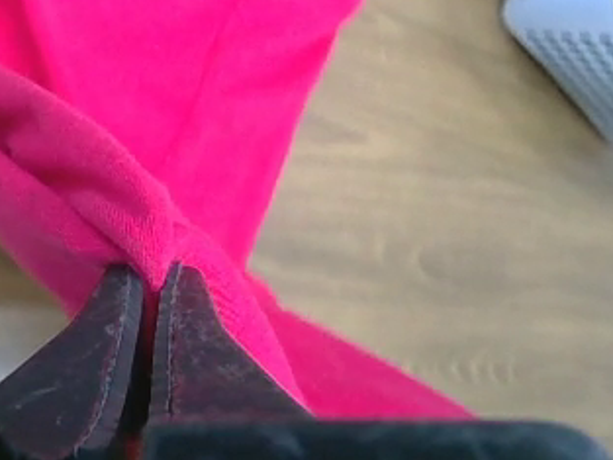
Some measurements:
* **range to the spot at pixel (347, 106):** 45.7 centimeters
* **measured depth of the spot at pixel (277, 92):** 40.4 centimeters
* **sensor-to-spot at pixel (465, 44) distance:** 53.1 centimeters
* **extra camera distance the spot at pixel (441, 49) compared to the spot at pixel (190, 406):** 43.4 centimeters
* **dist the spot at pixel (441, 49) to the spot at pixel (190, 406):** 46.5 centimeters
